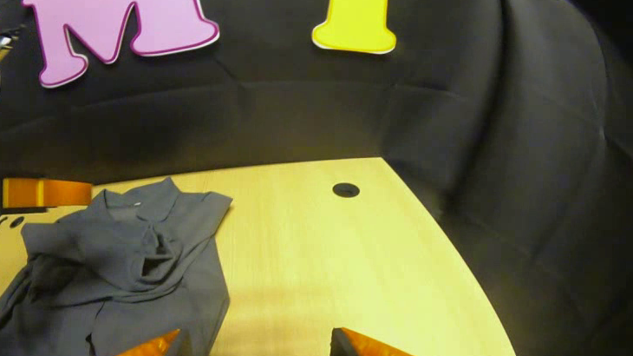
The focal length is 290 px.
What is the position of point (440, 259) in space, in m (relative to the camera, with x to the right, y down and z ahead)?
(0.185, 0.122, 0.361)

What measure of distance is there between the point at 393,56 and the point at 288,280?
473 millimetres

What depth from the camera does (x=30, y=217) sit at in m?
0.41

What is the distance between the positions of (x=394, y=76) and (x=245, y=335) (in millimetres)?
546

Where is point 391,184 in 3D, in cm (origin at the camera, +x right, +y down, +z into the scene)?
(15.2, 1.1, 54.7)

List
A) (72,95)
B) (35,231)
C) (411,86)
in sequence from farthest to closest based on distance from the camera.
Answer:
(411,86) → (72,95) → (35,231)

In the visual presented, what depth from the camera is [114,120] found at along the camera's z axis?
16.93 inches

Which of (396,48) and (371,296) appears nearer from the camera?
(371,296)

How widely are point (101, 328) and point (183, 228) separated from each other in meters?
0.21

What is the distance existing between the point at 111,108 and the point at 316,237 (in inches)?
18.18

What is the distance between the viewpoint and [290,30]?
407mm

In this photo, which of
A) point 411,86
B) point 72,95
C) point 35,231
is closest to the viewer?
point 35,231

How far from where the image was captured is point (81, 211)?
0.43 meters

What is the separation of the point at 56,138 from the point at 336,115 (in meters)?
0.61

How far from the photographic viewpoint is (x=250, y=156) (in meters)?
0.59

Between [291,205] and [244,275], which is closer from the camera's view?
[244,275]

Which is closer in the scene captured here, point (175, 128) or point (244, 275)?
point (244, 275)

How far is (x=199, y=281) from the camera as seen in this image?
0.29m

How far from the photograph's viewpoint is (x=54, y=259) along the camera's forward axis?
26.2 cm

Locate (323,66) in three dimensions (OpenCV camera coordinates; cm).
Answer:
(2.2, -22.9, 46.9)

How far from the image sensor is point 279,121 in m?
0.54

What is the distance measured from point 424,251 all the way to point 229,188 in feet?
1.24

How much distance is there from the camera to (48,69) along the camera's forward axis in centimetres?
29.0
